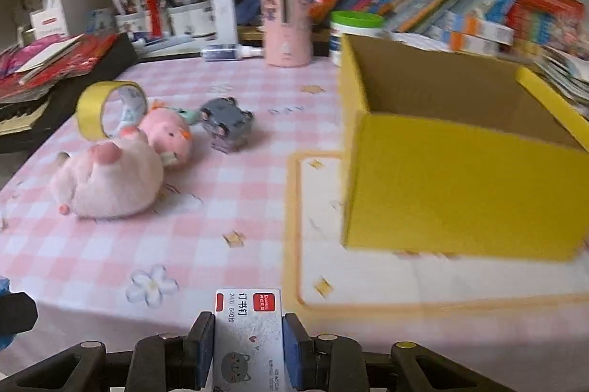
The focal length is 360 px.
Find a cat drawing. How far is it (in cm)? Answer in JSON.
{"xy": [234, 368], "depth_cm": 12.0}
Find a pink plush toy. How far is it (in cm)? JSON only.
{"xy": [110, 182], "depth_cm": 28.1}
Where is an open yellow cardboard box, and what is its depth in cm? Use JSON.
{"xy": [465, 157], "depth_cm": 20.0}
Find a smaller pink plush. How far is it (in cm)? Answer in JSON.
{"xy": [167, 133], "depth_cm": 35.5}
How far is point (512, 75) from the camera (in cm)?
31.4
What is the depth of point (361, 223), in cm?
26.0
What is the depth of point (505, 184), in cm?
20.5
